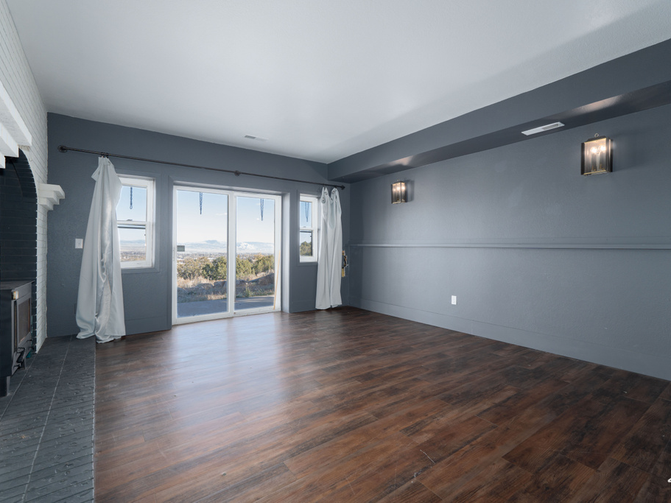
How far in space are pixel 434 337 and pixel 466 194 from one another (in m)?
1.99

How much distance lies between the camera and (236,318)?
17.1 feet

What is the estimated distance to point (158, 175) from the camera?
14.8 feet

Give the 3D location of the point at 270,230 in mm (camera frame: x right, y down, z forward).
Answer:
(-1150, -364, 5840)

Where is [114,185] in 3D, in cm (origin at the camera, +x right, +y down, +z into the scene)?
(-274, -82, 404)

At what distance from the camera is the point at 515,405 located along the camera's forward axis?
8.25 ft

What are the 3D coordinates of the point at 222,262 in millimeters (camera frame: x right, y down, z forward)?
(-1804, 176, 5256)

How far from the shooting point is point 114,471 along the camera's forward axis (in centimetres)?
168

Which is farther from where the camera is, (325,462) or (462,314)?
(462,314)

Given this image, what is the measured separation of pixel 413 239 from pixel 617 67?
3049 mm

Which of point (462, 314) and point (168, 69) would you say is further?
point (462, 314)

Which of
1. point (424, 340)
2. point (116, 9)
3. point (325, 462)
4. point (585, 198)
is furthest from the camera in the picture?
point (424, 340)

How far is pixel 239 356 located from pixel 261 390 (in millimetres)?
906

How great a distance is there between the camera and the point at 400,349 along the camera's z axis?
12.6ft

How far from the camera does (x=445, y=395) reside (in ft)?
8.69

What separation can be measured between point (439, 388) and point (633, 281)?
218 centimetres

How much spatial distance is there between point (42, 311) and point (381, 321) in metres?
4.31

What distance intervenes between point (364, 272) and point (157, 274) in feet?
11.4

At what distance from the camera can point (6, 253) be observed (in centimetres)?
291

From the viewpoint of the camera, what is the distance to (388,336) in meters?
4.41

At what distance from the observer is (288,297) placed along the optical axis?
5.79 m

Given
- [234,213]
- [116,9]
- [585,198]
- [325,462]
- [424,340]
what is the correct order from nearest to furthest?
1. [325,462]
2. [116,9]
3. [585,198]
4. [424,340]
5. [234,213]

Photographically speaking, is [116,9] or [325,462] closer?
[325,462]
